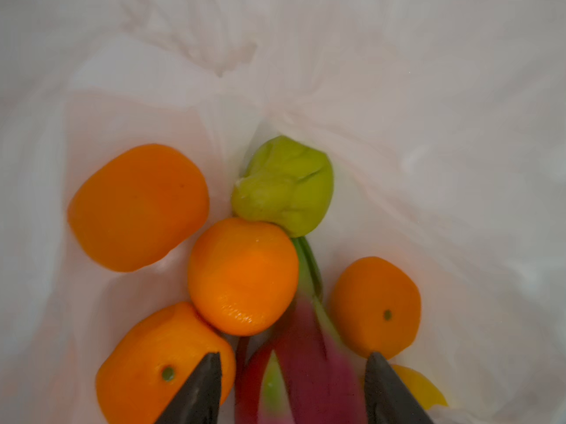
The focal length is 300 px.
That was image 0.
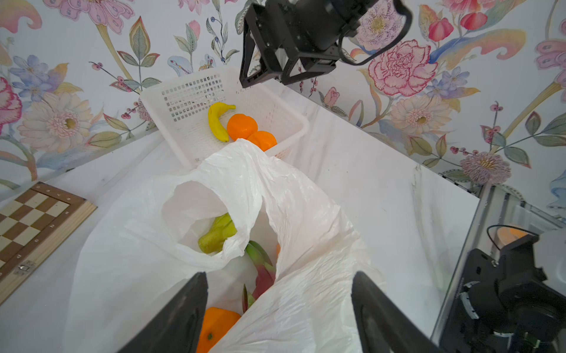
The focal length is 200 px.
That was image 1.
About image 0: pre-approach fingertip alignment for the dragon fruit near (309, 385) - 0.010 m to the right, 0.075 m down
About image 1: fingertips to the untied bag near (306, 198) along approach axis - 0.172 m
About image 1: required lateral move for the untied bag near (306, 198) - right
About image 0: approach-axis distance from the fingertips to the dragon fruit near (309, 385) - 0.046 m
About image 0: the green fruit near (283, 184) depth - 0.195 m
